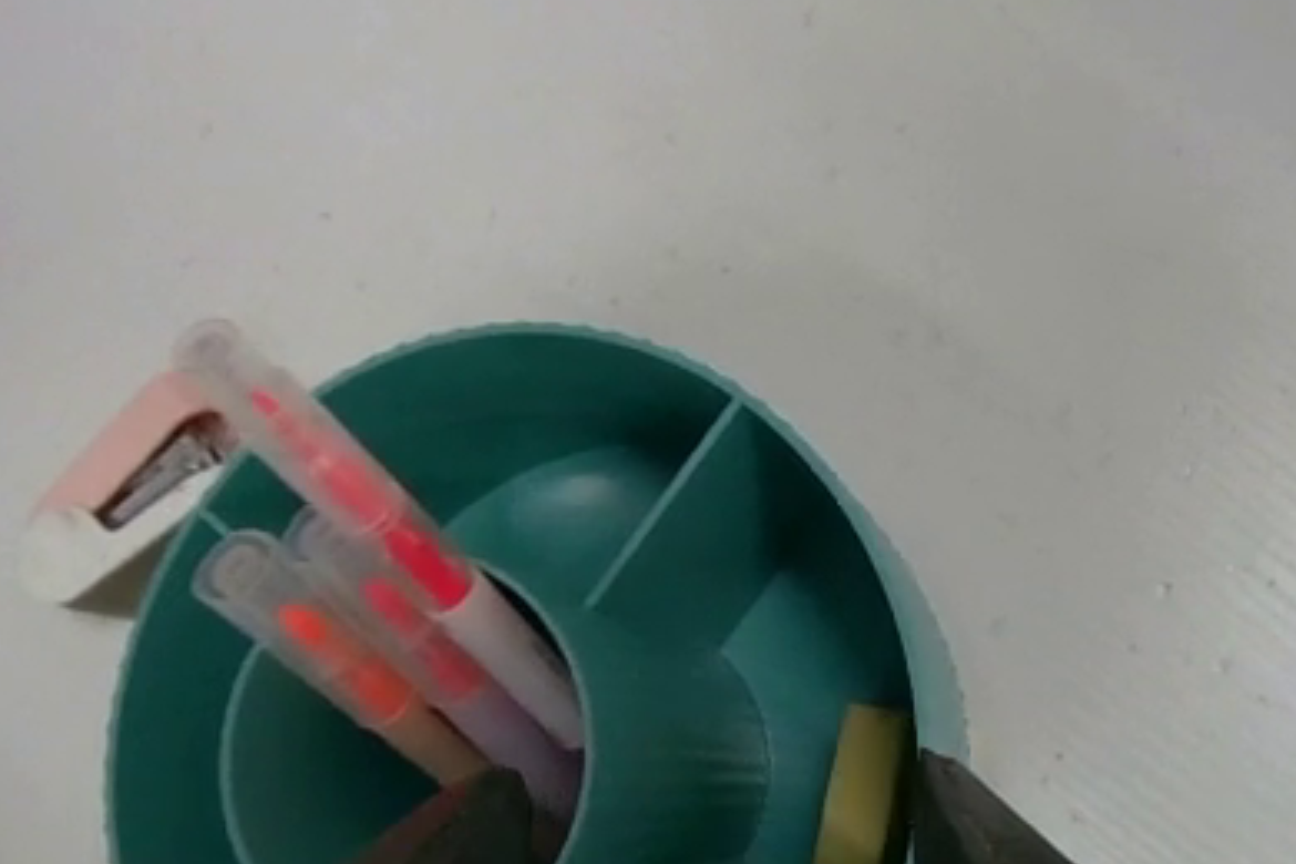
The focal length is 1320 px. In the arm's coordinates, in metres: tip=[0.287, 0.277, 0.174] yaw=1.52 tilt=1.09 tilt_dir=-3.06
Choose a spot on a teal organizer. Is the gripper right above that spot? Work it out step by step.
Teal organizer: at (726, 603)
Spot straight below the gripper: (878, 827)
Offset right in the picture ≈ -0.029 m
Offset up in the picture ≈ 0.045 m
Picture right, in the arm's axes = (cos(yaw), sin(yaw)) = (cos(1.52), sin(1.52)) = (0.051, 0.999)
Picture up, in the arm's axes = (-sin(yaw), cos(yaw)) = (-0.999, 0.051)
Move = offset right × picture right + offset up × picture up = -0.029 × (0.051, 0.999) + 0.045 × (-0.999, 0.051) = (-0.046, -0.027) m
Goal = tip + move = (0.287, 0.277) + (-0.046, -0.027) = (0.241, 0.250) m
Distance to move = √((-0.046)² + (-0.027)²) = 0.053 m
Lined up (within 0.02 m)? 0.053 ≥ 0.02, so no
